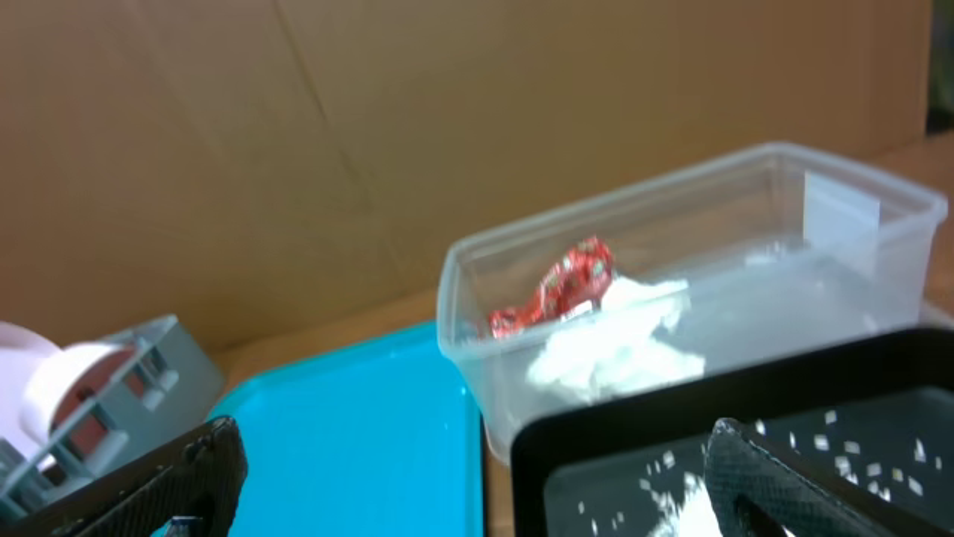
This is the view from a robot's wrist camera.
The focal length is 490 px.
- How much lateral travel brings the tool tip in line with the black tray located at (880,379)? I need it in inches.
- right by 9.6 in
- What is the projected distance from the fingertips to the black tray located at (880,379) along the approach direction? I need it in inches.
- 6.5 in
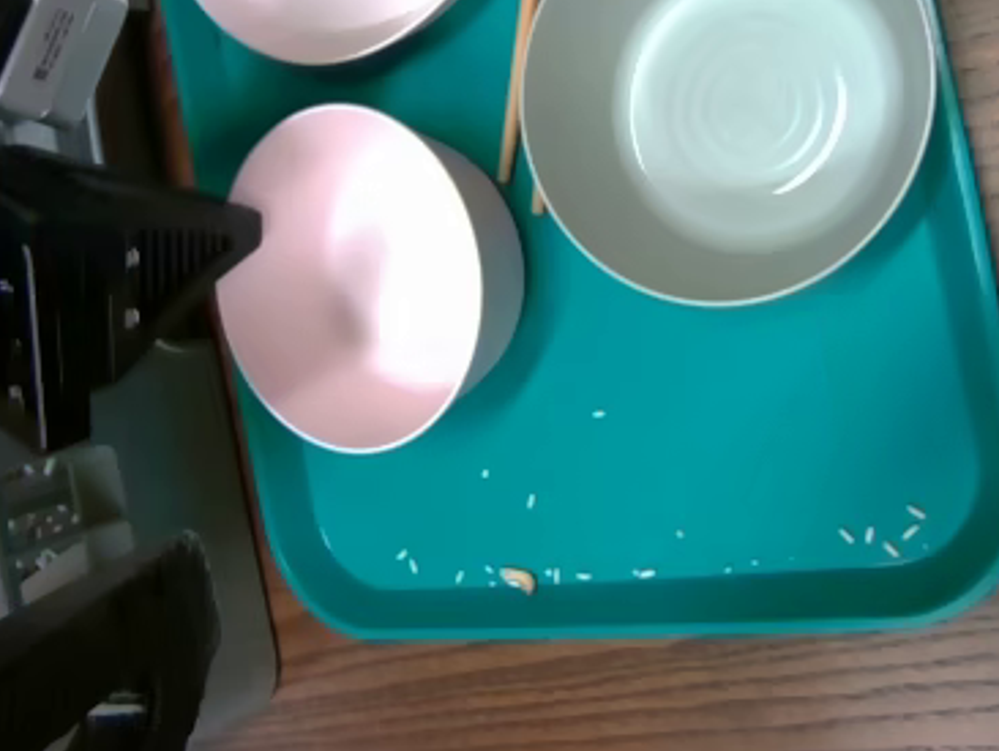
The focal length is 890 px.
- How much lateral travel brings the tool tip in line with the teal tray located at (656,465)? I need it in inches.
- right by 0.3 in
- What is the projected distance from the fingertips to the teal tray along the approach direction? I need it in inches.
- 7.1 in
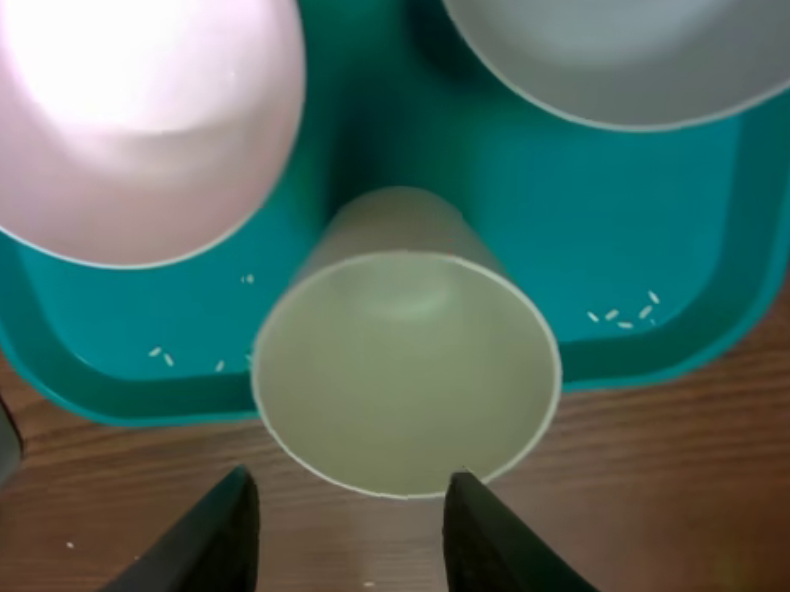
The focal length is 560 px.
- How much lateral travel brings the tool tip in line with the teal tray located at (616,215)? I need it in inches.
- right by 3.9 in
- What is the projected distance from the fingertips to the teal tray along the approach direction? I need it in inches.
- 5.0 in
